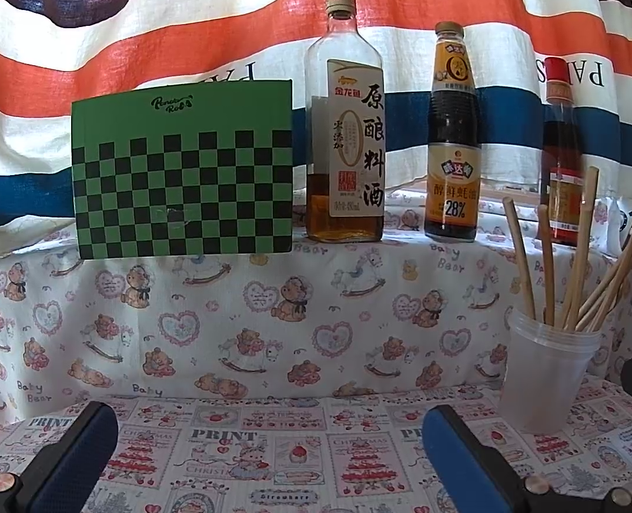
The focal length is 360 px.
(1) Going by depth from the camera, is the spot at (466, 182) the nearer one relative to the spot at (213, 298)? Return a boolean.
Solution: False
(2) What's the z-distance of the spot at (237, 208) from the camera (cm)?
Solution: 26.2
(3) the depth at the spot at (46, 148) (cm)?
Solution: 28.1
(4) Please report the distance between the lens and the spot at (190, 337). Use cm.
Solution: 29.0
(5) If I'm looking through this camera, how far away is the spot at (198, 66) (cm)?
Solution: 35.1
